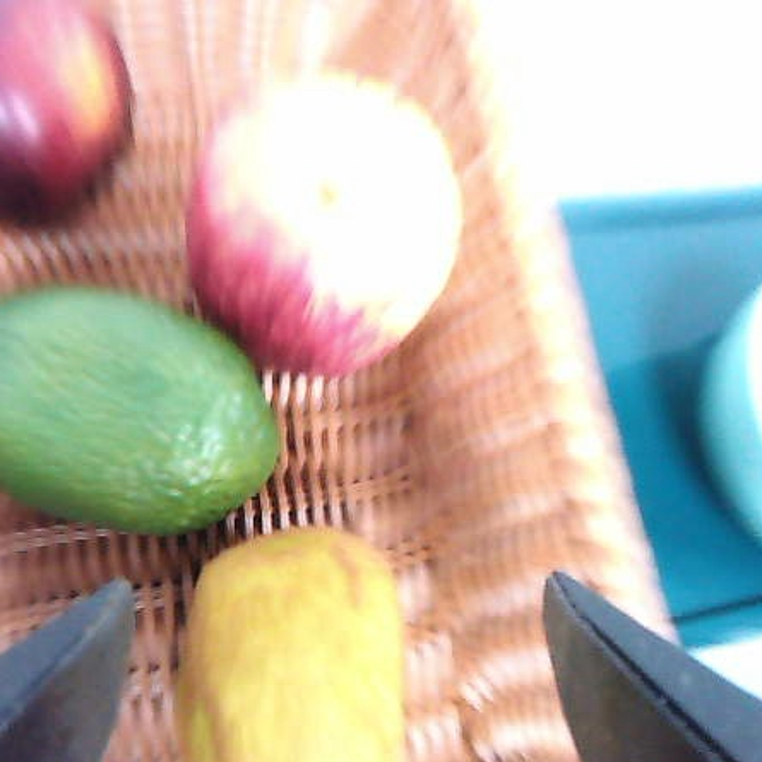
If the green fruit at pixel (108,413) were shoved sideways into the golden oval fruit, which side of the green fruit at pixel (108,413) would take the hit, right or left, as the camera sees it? Right.
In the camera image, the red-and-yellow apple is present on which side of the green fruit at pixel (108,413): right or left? Right.
